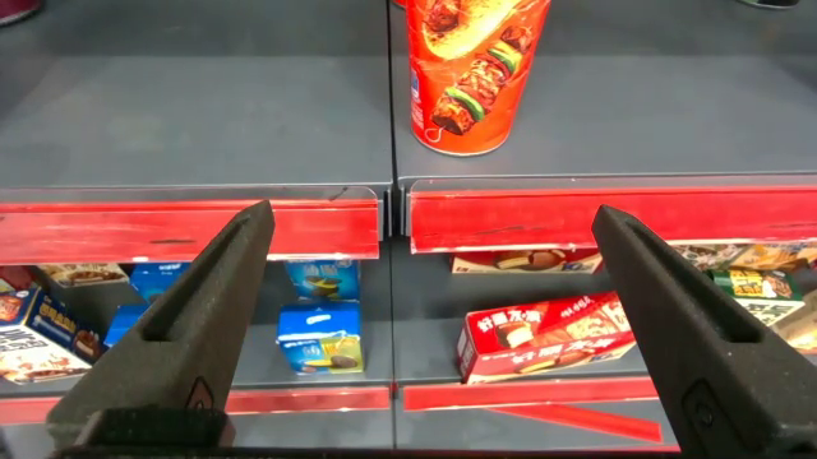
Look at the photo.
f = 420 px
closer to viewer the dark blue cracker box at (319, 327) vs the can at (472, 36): the can
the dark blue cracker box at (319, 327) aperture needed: 95mm
